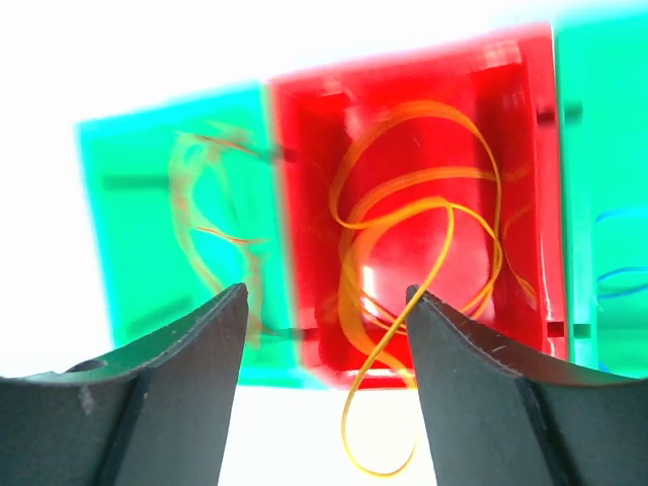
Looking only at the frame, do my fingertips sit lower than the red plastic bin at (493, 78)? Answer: yes
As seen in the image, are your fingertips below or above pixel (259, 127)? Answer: below
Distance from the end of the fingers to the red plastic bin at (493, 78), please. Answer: ~0.128 m
